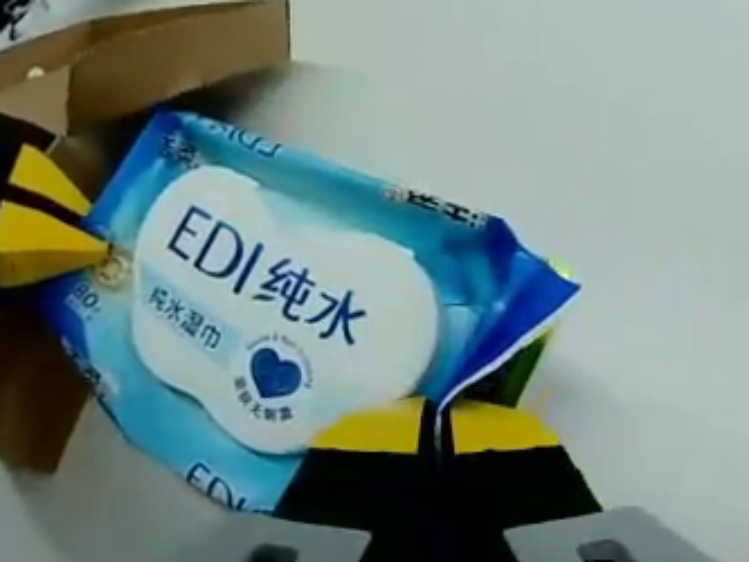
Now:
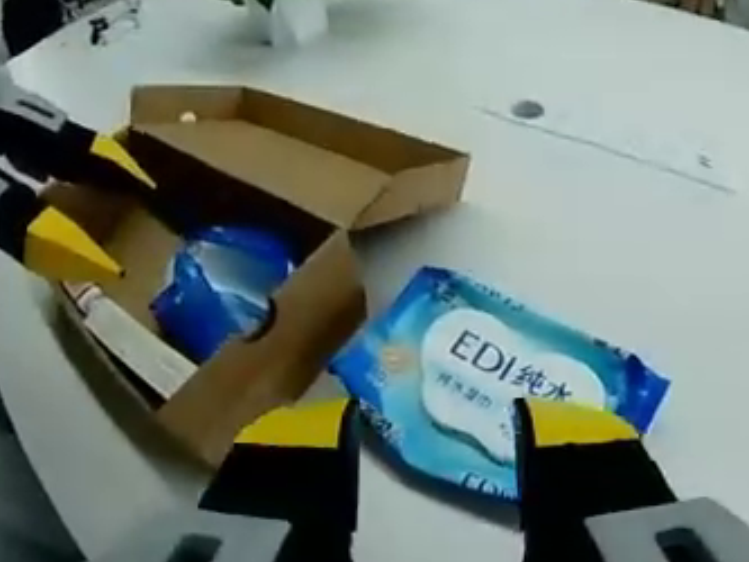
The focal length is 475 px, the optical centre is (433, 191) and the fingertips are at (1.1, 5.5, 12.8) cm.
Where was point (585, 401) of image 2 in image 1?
[399, 329]
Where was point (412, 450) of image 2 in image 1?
[130, 418]
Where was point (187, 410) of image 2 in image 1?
out of view
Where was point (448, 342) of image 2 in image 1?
[168, 231]
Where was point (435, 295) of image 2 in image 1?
[170, 156]
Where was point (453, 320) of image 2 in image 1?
[181, 190]
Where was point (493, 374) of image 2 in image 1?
[226, 282]
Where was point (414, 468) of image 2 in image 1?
[139, 446]
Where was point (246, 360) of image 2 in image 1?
out of view
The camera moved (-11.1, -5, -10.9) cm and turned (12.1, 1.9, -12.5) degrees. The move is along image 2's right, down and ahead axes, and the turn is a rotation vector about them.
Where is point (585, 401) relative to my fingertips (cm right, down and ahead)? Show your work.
In image 1: (399, 329)
Lens distortion: too large to triangulate
Estimated depth ≈ 23.6 cm
Right of the camera ≈ 8.5 cm
Down from the camera ≈ 11.7 cm
Offset = (right, down, depth) − fingertips = (8.5, 11.7, 23.6) − (1.1, 5.5, 12.8) = (7.4, 6.2, 10.8) cm
Between the fingers? no
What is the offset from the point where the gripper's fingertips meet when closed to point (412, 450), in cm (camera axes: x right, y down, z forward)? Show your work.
In image 1: (130, 418)
Lens distortion: too large to triangulate
Estimated depth ≈ 22.6 cm
Right of the camera ≈ -1.1 cm
Down from the camera ≈ 13.8 cm
Offset = (right, down, depth) − fingertips = (-1.1, 13.8, 22.6) − (1.1, 5.5, 12.8) = (-2.2, 8.3, 9.8) cm
Between the fingers? no
